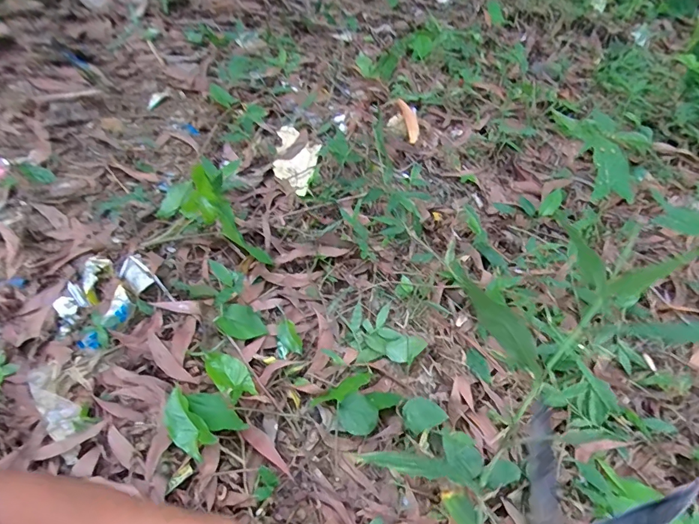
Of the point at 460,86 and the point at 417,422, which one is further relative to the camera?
the point at 460,86

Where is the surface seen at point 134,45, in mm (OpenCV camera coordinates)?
(-599, -605, 1228)

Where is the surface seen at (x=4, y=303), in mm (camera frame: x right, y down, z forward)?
(-542, 65, 691)

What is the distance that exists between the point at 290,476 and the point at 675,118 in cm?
139.8

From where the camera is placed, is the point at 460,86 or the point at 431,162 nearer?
the point at 431,162

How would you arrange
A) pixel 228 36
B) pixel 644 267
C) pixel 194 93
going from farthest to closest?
pixel 228 36, pixel 194 93, pixel 644 267

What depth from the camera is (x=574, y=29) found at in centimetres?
163.2

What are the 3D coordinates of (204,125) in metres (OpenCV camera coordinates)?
(-0.345, -0.326, 1.051)

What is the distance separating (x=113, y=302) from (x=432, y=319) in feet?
1.711

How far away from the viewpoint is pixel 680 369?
2.643 feet

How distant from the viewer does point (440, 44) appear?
133.0 centimetres

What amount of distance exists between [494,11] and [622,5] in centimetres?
67.2

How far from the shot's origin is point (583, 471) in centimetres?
63.4

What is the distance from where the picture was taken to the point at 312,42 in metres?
1.399

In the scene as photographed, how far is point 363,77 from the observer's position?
1211mm

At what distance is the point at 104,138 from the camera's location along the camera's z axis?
3.195 feet

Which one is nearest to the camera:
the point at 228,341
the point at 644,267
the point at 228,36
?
the point at 228,341

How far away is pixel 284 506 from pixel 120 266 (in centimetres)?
46.5

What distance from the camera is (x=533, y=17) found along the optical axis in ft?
5.346

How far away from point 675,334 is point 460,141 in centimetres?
62.4

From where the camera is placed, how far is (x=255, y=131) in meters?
1.027

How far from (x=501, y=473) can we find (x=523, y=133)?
87.5 cm
